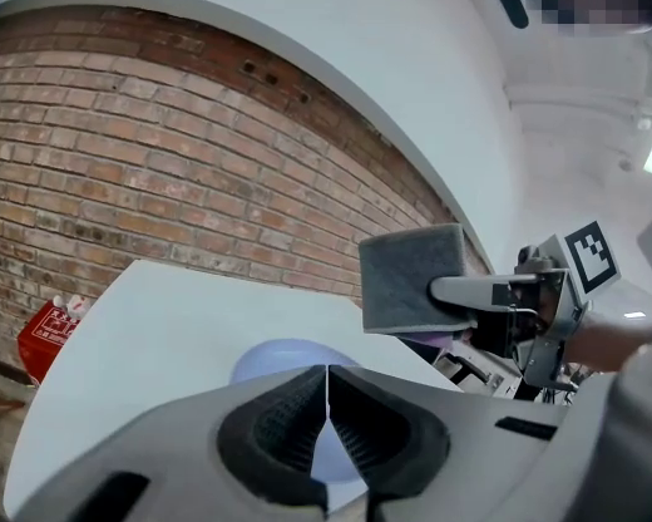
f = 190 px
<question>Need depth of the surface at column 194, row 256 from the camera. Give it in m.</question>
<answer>0.507 metres</answer>
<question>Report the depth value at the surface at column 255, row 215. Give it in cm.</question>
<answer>56.7 centimetres</answer>
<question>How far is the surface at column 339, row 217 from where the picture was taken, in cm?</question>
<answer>72.8 centimetres</answer>
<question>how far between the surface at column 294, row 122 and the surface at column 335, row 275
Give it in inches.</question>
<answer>23.3 inches</answer>
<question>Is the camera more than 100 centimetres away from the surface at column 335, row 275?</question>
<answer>nope</answer>
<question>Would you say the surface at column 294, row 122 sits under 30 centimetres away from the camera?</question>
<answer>nope</answer>
